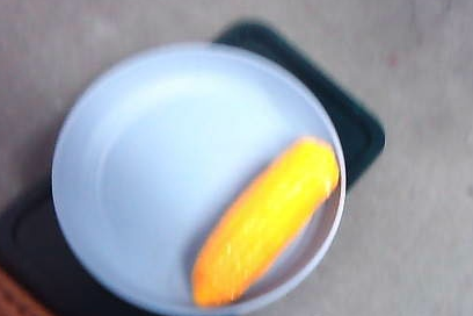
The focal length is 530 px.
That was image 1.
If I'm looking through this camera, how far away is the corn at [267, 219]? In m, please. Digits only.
0.352
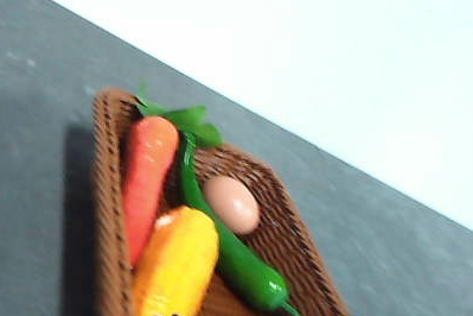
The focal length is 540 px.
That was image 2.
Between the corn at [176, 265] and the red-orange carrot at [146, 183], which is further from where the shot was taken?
red-orange carrot
